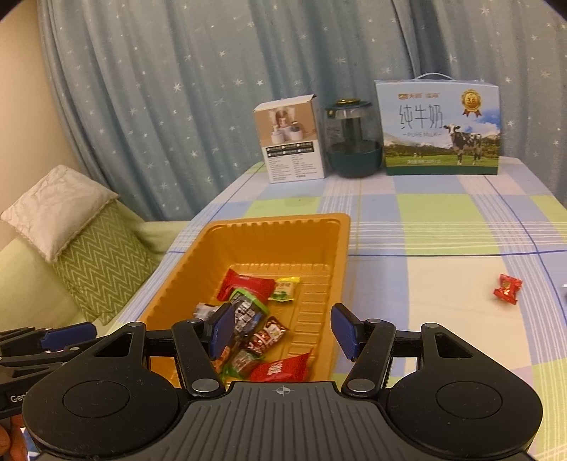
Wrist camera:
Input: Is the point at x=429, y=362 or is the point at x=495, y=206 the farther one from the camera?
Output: The point at x=495, y=206.
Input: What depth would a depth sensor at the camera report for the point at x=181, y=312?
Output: 310 mm.
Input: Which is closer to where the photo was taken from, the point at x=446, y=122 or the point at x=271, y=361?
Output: The point at x=271, y=361.
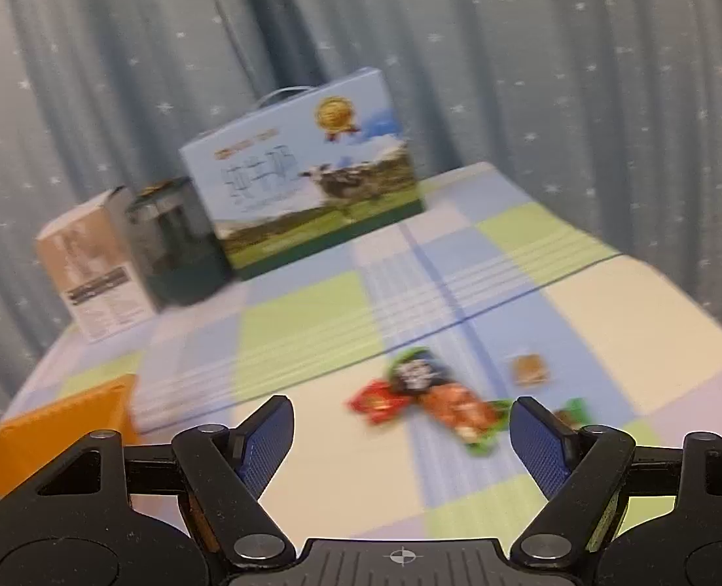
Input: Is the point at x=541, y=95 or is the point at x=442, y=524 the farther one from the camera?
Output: The point at x=541, y=95.
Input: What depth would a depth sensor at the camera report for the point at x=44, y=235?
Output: 615 mm.
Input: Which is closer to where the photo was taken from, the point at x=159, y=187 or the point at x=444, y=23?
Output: The point at x=159, y=187.
